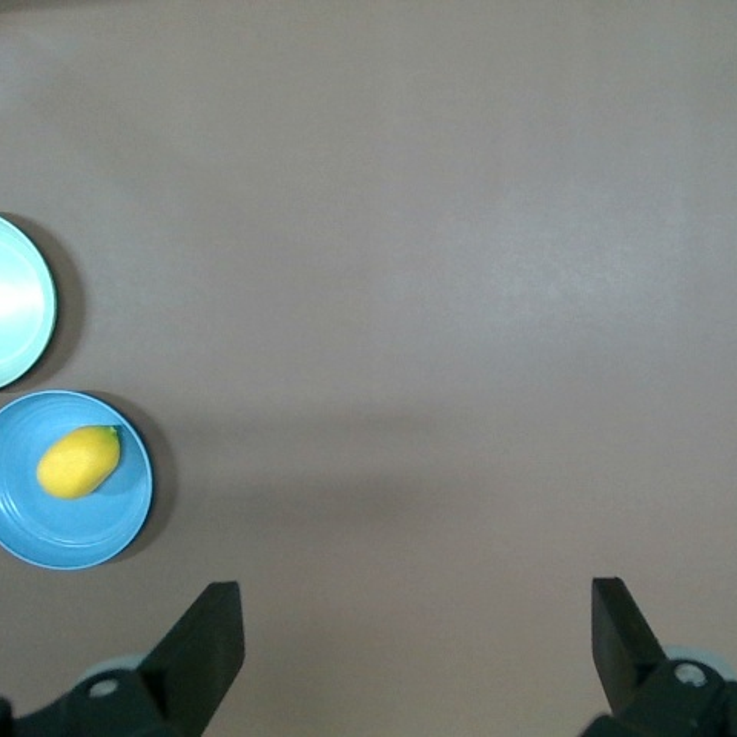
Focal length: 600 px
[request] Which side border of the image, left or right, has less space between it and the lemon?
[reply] Left.
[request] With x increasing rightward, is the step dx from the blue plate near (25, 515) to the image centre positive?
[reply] Yes.
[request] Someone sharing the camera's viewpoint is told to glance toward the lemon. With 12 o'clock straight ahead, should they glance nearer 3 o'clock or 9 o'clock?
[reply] 9 o'clock.
